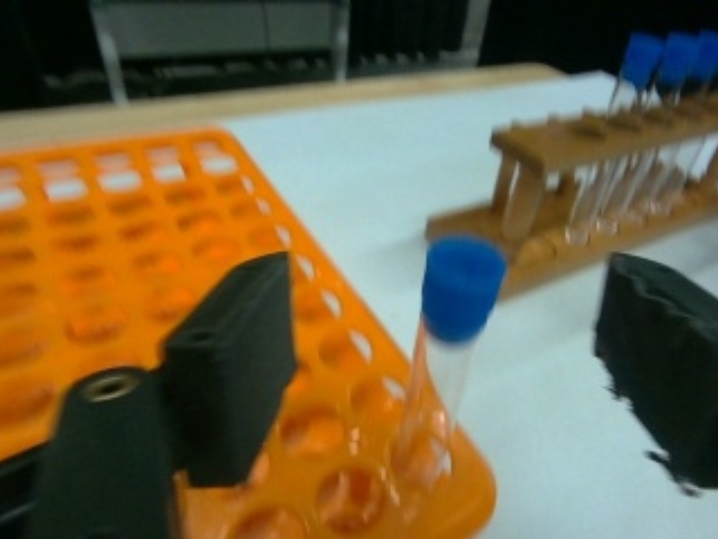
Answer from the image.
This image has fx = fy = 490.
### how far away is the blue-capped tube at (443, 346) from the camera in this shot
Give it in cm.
10.0

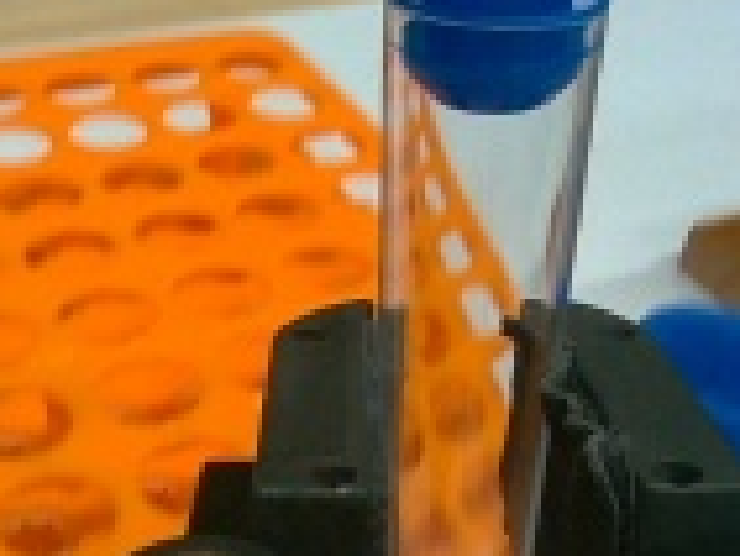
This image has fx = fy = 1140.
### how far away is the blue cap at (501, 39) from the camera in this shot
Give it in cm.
6.5

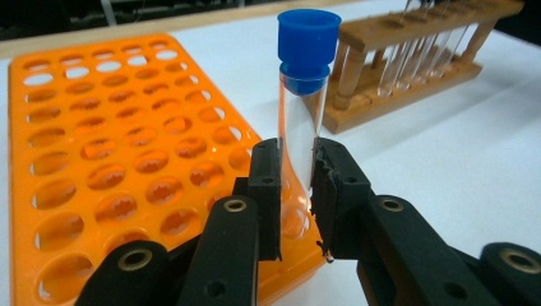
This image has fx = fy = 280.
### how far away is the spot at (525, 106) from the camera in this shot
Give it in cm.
30.9

